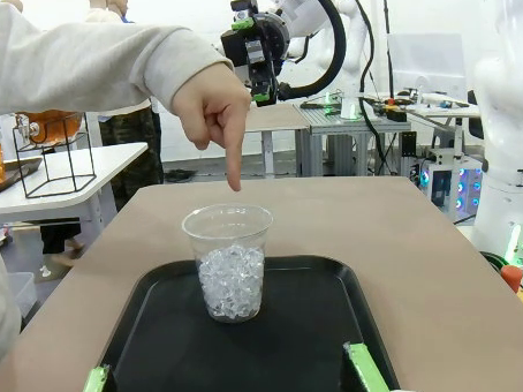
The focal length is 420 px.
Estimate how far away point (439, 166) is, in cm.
240.0
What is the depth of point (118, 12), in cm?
221.4
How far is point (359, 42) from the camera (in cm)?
211.2
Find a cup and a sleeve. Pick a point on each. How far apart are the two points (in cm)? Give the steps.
Cup: pixel (226, 258), depth ≈ 40.1 cm
Sleeve: pixel (13, 67), depth ≈ 40.5 cm
Difference across the image ≈ 33.0 cm
Depth difference = 40.5 − 40.1 = 0.4 cm
Total distance = √(difference across the image² + depth difference²) = √(33.0² + 0.4²) = 33.0 cm
